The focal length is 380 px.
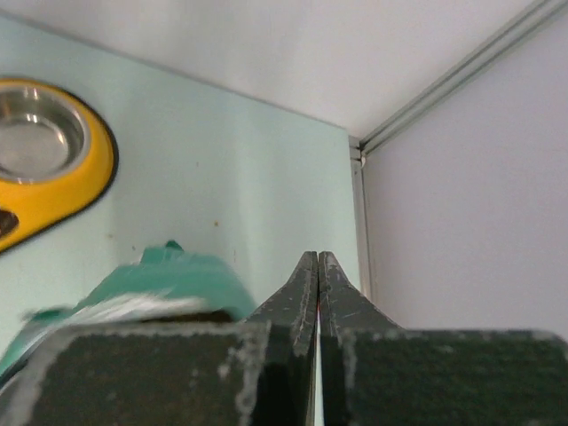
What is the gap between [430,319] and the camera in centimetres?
63.7

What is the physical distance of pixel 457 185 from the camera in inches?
25.06

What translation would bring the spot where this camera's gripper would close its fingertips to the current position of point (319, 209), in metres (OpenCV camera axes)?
(0.056, -0.024, 0.575)

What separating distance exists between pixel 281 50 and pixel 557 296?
550 millimetres

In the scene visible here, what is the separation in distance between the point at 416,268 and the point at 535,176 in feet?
0.853

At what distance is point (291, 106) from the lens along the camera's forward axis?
0.763 metres

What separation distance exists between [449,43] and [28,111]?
63.3 centimetres

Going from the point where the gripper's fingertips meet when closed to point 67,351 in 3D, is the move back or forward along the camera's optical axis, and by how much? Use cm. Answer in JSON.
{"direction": "back", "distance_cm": 11.3}

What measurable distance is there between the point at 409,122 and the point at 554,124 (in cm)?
29.8

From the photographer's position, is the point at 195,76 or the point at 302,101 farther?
the point at 302,101

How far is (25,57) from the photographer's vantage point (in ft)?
1.895

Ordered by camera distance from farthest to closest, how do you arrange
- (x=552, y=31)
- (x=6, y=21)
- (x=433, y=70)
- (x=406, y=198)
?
(x=406, y=198) → (x=433, y=70) → (x=6, y=21) → (x=552, y=31)

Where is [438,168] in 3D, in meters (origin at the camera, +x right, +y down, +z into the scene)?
(0.286, -0.083, 0.679)

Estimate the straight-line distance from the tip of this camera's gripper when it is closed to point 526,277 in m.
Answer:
0.485

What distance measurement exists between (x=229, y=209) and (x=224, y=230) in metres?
0.039

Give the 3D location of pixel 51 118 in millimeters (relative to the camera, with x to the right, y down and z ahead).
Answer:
(-311, -127, 542)

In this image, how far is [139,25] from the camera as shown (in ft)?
1.960

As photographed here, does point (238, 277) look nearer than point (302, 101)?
Yes

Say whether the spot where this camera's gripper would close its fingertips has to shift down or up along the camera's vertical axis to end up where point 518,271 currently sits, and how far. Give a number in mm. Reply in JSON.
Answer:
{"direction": "down", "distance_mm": 65}

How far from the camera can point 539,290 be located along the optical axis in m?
0.483

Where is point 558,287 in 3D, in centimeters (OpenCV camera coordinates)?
(35.7, 9.8, 46.1)

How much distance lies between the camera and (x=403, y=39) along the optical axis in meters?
0.607

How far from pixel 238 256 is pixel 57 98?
0.330 meters

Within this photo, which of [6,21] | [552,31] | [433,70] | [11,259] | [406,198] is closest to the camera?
[11,259]

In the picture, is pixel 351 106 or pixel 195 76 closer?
pixel 195 76

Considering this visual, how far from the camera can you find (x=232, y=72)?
2.239 feet

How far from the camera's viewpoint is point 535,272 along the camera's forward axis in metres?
0.492
